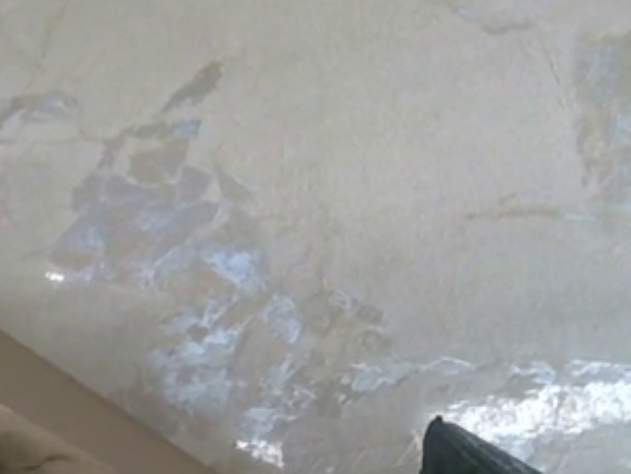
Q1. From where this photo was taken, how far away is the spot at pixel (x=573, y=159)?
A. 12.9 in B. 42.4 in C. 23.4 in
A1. A. 12.9 in

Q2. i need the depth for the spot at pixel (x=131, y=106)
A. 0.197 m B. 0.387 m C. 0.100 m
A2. B. 0.387 m

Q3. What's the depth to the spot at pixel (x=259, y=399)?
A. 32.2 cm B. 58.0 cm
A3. A. 32.2 cm

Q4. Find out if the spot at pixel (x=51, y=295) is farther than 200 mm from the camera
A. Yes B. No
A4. A. Yes

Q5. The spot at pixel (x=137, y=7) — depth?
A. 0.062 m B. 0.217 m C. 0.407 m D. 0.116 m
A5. C. 0.407 m

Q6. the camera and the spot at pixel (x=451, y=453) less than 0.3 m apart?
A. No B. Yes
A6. B. Yes

